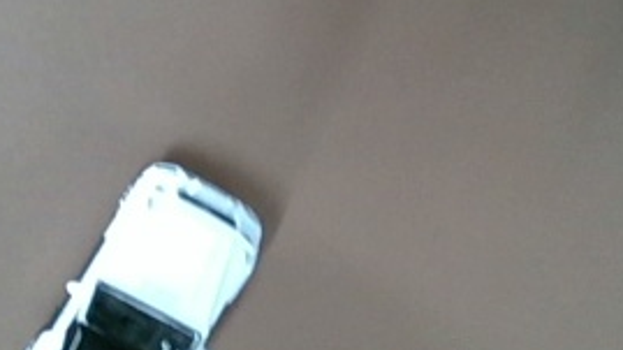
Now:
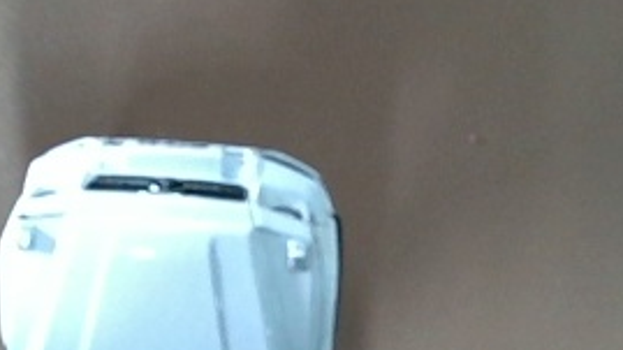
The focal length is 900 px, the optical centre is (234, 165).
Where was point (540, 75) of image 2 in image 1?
[312, 183]
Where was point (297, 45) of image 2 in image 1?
[191, 127]
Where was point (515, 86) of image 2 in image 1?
[297, 184]
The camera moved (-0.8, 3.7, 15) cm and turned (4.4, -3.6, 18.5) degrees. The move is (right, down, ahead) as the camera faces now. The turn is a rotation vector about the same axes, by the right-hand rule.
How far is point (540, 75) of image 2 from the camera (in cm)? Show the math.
Match in image 1: (312, 183)
Lens distortion: small
With the camera's turn undone = (312, 183) rotated by (-4.4, 3.6, -18.5) degrees = (382, 216)
Disparity in x = 382 - 540 = -158 px
Pixels from centre = 382 - 234 = 148 px
Depth = (focal length * move right - pixels from centre * move ahead) / disparity = (900 * (-0.8) - 148 * 15) / (-158) = (-720 - 2220) / (-158) = -2940 / (-158) = 18.6 cm
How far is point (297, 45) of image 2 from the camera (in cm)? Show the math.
Match in image 1: (191, 127)
Lens distortion: small
With the camera's turn undone = (191, 127) rotated by (-4.4, 3.6, -18.5) degrees = (248, 202)
Disparity in y = 202 - 45 = 157 px
Pixels from centre = 202 - 165 = 37 px
Depth = (focal length * move down - pixels from centre * move ahead) / disparity = (900 * 3.7 - 37 * 15) / 157 = (3330 - 555) / 157 = 2775 / 157 = 17.7 cm
